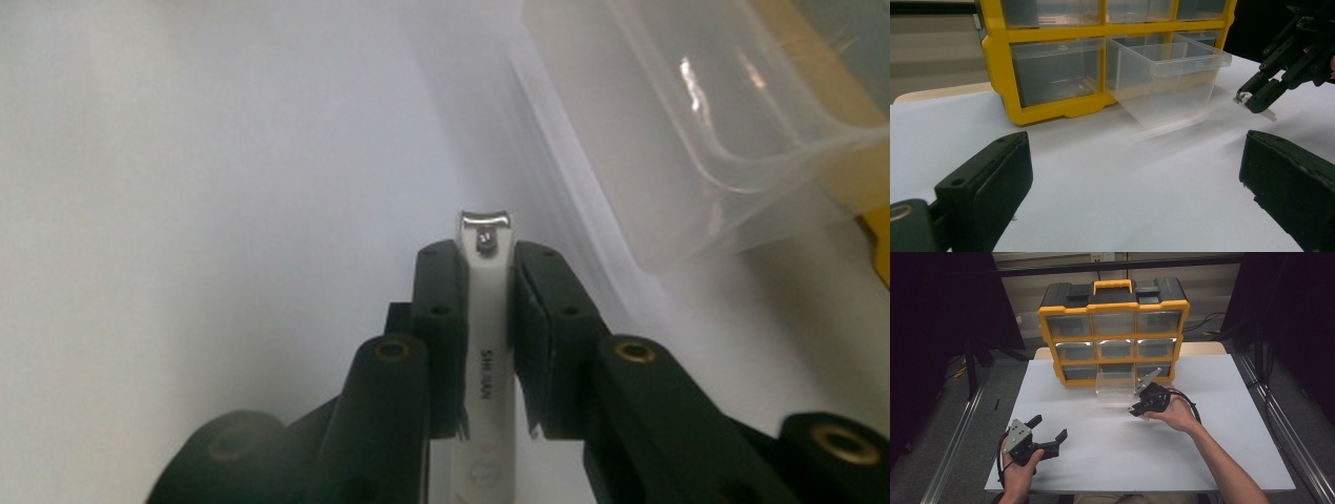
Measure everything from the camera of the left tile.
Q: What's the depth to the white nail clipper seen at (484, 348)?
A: 9.1 centimeters
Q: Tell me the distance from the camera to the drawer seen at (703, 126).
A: 18.1 centimeters
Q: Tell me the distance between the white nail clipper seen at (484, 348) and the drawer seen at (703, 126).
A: 14.9 centimeters
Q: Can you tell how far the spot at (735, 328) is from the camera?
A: 15.5 centimeters
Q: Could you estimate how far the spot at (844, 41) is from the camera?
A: 17.0 centimeters
